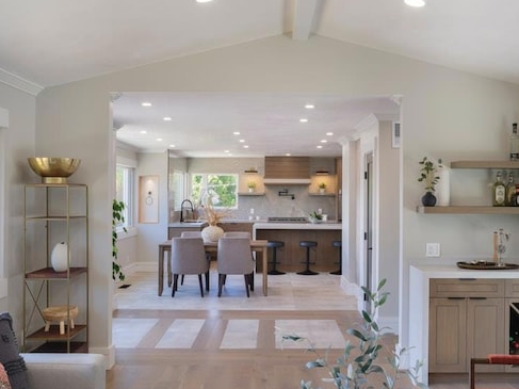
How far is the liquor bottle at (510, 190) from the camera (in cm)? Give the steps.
Edge pixels: (511, 170), (510, 206)
True size ≈ 30.0 cm
Size in the image = √((511 − 510)² + (206 − 170)²) = 36 px
Focal length ≈ 480 px
Distance = focal length × true size ÷ size in the image = 480 × 30.0 ÷ 36 = 400.0 cm
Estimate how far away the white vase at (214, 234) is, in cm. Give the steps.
Edge pixels: (201, 233), (224, 233)
True size ≈ 36.3 cm
Size in the image = 224 − 201 = 23 px
Distance = focal length × true size ÷ size in the image = 480 × 36.3 ÷ 23 = 757.6 cm
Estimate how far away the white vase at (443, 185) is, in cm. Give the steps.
Edge pixels: (443, 164), (442, 206)
True size ≈ 35.3 cm
Size in the image = √((443 − 442)² + (206 − 164)²) = 42 px
Distance = focal length × true size ÷ size in the image = 480 × 35.3 ÷ 42 = 403.4 cm
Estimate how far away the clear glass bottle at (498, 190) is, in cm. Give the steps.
Edge pixels: (499, 170), (499, 206)
True size ≈ 30.1 cm
Size in the image = 206 − 170 = 36 px
Distance = focal length × true size ÷ size in the image = 480 × 30.1 ÷ 36 = 401.3 cm
